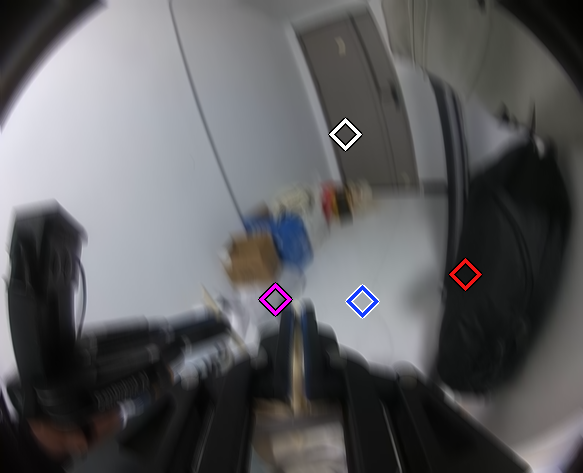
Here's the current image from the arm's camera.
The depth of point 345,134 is 81.5 in.
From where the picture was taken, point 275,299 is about 43.9 in away.
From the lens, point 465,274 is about 11.4 in away.
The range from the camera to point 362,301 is 41.4 in.
